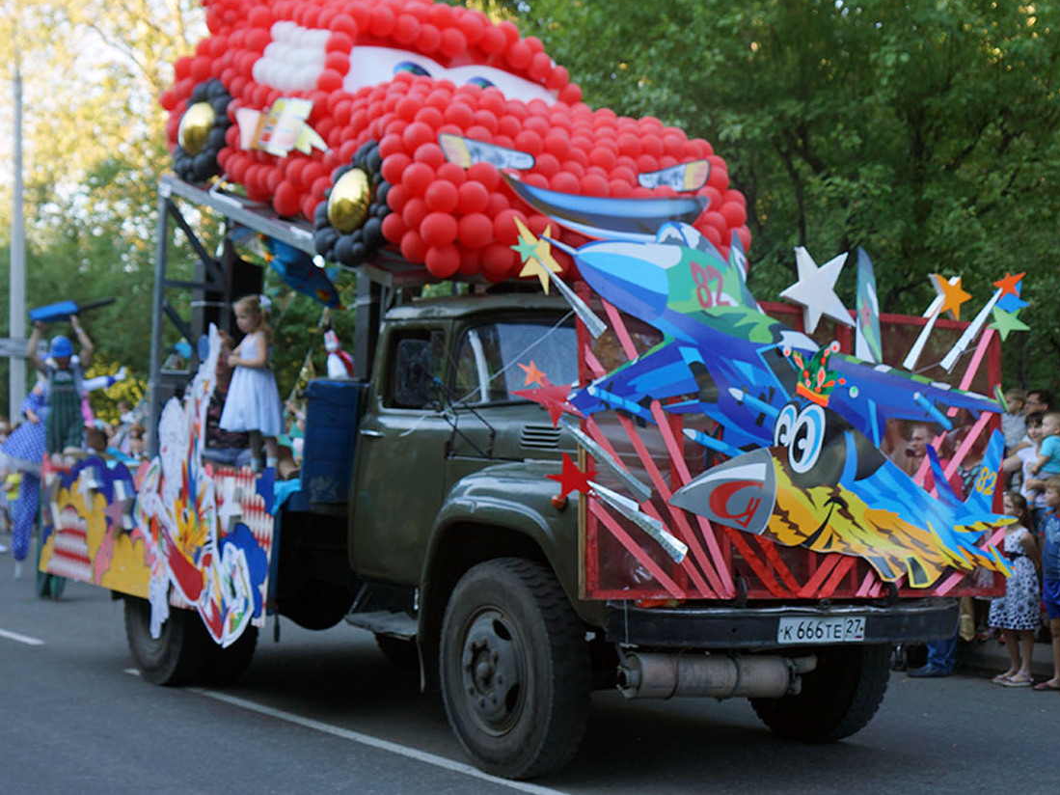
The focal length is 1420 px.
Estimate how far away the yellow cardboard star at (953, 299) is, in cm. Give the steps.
Edge pixels: (939, 274), (956, 320)
Actual size: about 24.3 cm
Size in pixels = sqrt((956 - 939)^2 + (320 - 274)^2) = 49 px
Distance from the camera = focal length * actual size / size in pixels = 1420 * 24.3 / 49 = 704.2 cm
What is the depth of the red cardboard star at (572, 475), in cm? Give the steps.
Edge pixels: (562, 453), (588, 492)
Actual size: about 19.6 cm
Size in pixels = sqrt((588 - 562)^2 + (492 - 453)^2) = 47 px
Distance from the camera = focal length * actual size / size in pixels = 1420 * 19.6 / 47 = 592.2 cm
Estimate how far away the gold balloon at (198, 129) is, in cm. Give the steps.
Edge pixels: (206, 101), (186, 154)
Actual size: about 38.5 cm
Size in pixels = sqrt((206 - 186)^2 + (154 - 101)^2) = 57 px
Distance from the camera = focal length * actual size / size in pixels = 1420 * 38.5 / 57 = 959.1 cm
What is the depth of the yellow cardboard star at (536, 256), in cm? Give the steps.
Edge pixels: (525, 224), (547, 295)
Actual size: about 32.0 cm
Size in pixels = sqrt((547 - 525)^2 + (295 - 224)^2) = 74 px
Distance from the camera = focal length * actual size / size in pixels = 1420 * 32.0 / 74 = 614.1 cm
